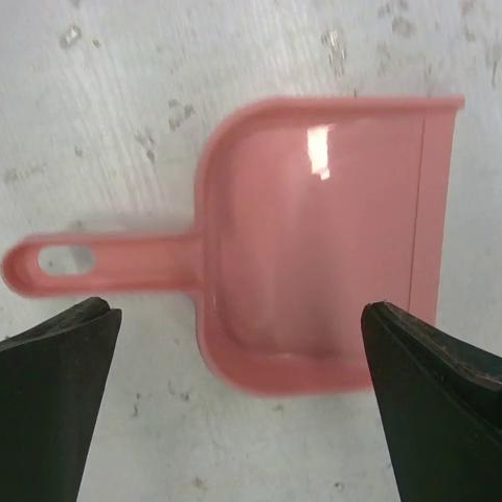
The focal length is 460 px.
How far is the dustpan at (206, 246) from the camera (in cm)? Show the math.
True size ≈ 20.0 cm
Opposite edges: (11, 248), (440, 245)
Apparent size = sqrt((440 - 11)^2 + (248 - 245)^2) = 429 px
Depth = focal length * true size / apparent size = 460 * 20.0 / 429 = 21.4 cm
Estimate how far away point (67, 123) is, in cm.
21.7
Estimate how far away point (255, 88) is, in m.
0.214
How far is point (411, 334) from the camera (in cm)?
10.5
